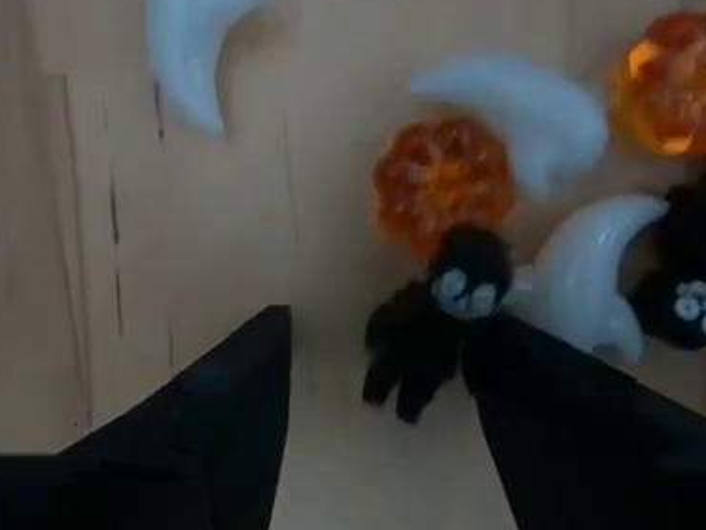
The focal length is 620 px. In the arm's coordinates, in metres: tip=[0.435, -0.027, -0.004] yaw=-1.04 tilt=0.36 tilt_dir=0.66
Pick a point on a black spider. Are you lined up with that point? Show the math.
Black spider: pixel (438, 317)
Where the gripper would land: (381, 328)
Offset right in the picture ≈ 0.008 m
Offset up in the picture ≈ 0.004 m
Picture right, in the arm's axes = (cos(yaw), sin(yaw)) = (cos(-1.04), sin(-1.04)) = (0.506, -0.862)
Picture up, in the arm's axes = (-sin(yaw), cos(yaw)) = (0.862, 0.506)
Move = offset right × picture right + offset up × picture up = 0.008 × (0.506, -0.862) + 0.004 × (0.862, 0.506) = (0.007, -0.005) m
New position = tip + move = (0.435, -0.027) + (0.007, -0.005) = (0.442, -0.032) m
Distance to move = √(0.007² + (-0.005)²) = 0.009 m
Lined up (within 0.02 m)? 0.009 < 0.02, so yes
